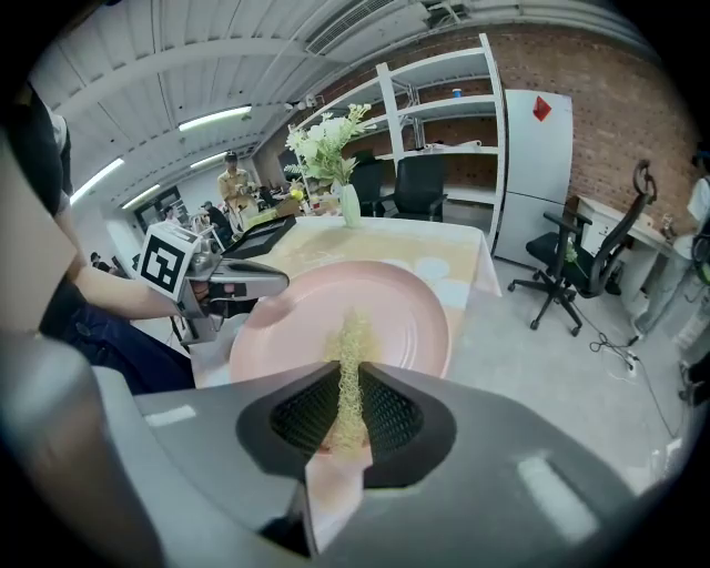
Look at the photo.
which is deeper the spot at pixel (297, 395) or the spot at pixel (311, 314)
The spot at pixel (311, 314).
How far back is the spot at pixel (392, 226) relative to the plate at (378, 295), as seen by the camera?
About 209 millimeters.
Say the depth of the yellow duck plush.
I'd need a view that shows the yellow duck plush, and this one doesn't.
